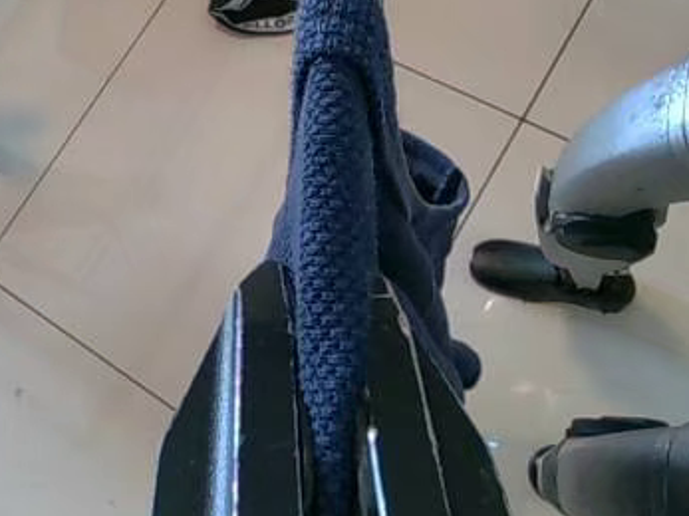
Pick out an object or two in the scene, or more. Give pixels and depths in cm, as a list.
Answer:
- knit (338,195): 8.6 cm

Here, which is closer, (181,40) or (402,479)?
(402,479)

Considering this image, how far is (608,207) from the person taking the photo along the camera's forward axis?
2.012 feet

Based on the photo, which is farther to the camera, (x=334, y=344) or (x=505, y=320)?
(x=505, y=320)

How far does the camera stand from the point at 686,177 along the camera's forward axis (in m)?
0.507

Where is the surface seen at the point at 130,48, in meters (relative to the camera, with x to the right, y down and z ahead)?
(-0.313, -0.305, 1.126)

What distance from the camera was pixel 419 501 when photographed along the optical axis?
69 millimetres

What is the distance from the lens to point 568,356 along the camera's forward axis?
0.996m

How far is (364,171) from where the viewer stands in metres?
0.089

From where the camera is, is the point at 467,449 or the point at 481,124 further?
the point at 481,124

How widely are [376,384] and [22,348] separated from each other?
1070mm

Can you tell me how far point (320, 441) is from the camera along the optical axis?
7.5 cm

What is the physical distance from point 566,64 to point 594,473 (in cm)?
64.6

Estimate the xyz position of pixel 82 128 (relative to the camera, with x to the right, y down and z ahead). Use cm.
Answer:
(-37.6, -18.6, 110.9)

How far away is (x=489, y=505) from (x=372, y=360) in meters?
0.017

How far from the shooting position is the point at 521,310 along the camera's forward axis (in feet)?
3.330

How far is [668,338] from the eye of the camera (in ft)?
3.264

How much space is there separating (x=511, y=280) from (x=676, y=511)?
0.532 meters
